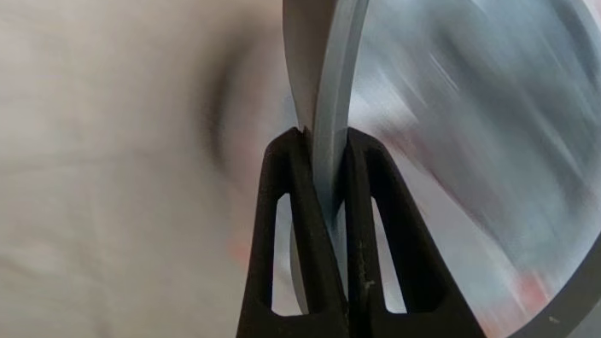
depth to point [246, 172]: 22.1 inches
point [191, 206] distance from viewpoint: 21.5 inches
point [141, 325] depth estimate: 21.6 inches
